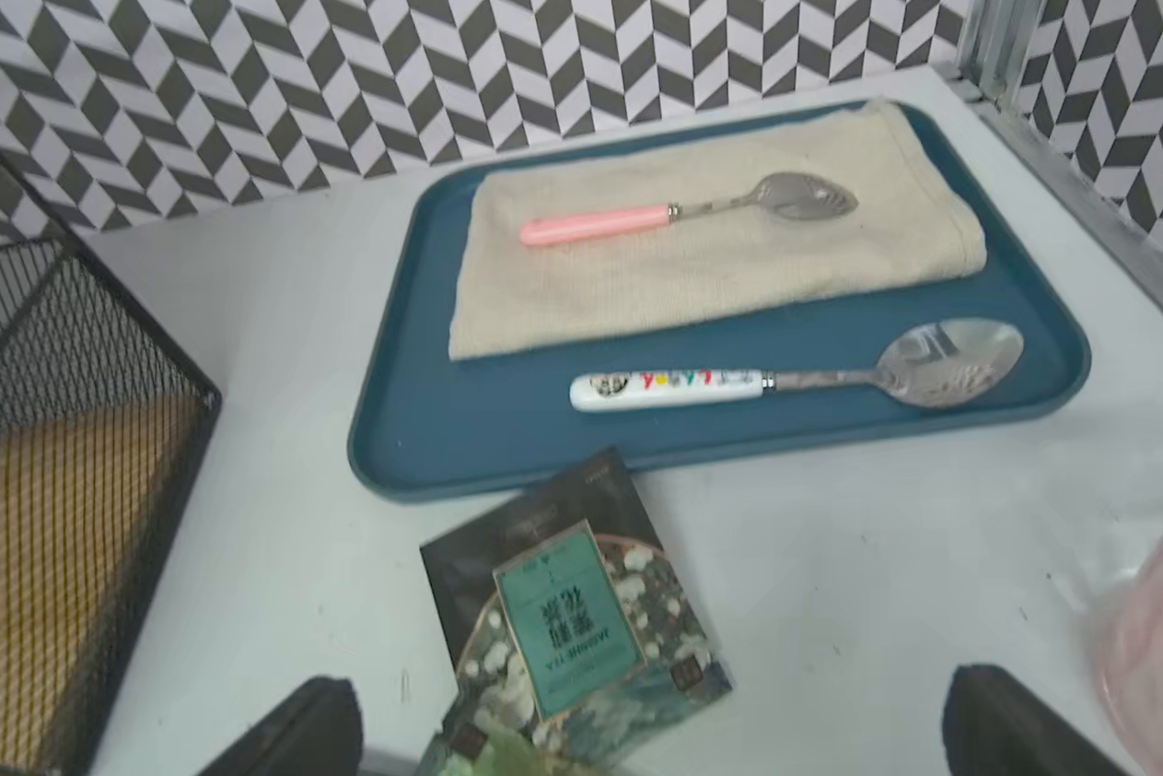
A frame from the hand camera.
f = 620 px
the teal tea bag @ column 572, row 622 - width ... 8 cm
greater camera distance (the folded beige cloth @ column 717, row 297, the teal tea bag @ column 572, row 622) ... The folded beige cloth
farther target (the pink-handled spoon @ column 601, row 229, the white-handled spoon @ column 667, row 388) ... The pink-handled spoon
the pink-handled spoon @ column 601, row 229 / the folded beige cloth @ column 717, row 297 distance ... 8 cm
